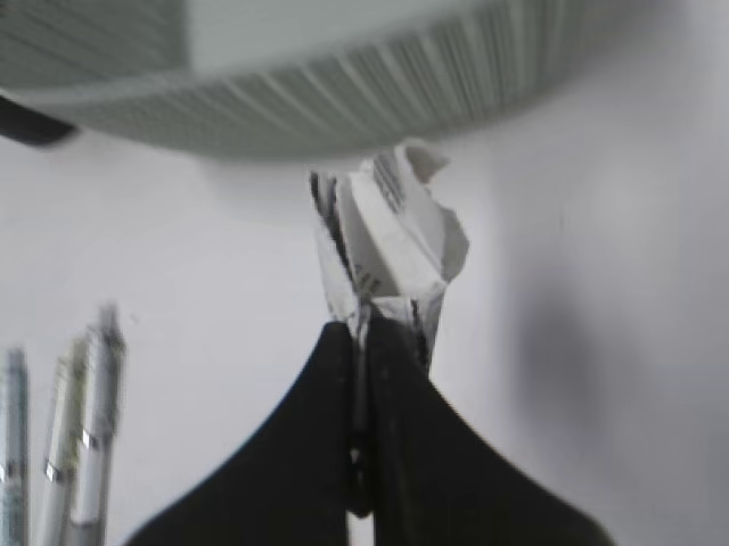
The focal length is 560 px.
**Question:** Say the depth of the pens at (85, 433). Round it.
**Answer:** About 0.26 meters.

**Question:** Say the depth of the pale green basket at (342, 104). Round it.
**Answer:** About 0.15 meters.

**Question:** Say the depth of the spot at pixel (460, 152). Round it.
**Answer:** About 0.22 meters.

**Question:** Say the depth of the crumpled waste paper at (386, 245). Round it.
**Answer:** About 0.12 meters.

